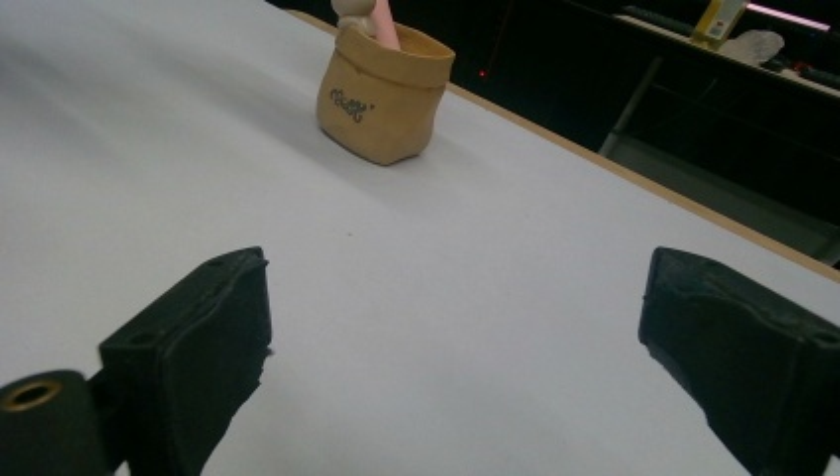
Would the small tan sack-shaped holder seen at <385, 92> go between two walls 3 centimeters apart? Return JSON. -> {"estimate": false}
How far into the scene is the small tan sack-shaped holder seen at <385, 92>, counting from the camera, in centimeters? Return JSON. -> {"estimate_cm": 26.8}
